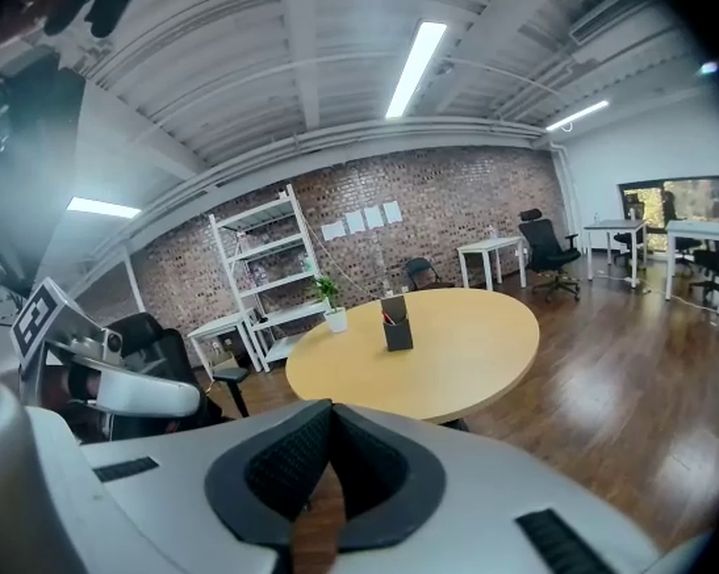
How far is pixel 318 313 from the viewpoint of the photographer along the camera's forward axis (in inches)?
107.40

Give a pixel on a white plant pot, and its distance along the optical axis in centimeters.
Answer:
(334, 319), 90.3 centimeters

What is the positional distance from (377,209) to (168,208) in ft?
9.649

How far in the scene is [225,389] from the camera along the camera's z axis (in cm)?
186.9

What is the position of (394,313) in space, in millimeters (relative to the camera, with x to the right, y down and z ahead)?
(120, 87, 662)

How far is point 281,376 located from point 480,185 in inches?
160.57

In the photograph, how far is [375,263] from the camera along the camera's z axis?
9.070ft

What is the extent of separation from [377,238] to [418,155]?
4.844 ft

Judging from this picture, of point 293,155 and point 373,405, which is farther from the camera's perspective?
point 293,155

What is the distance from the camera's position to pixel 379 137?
238.5 cm

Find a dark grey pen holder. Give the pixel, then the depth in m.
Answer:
[400,329], 0.613 m

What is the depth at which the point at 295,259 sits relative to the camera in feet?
8.511

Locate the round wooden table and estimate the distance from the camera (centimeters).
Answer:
(467, 352), 51.1 centimeters

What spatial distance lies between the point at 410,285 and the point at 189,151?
3393 millimetres

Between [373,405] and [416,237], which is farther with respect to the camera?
[416,237]

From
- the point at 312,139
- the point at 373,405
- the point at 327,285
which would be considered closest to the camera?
the point at 373,405

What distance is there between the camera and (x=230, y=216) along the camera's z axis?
7.717 ft

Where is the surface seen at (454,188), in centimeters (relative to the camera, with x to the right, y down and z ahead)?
(150.2, -154.5, 287.9)

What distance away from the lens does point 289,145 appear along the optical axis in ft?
6.554

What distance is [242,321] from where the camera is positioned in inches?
82.05
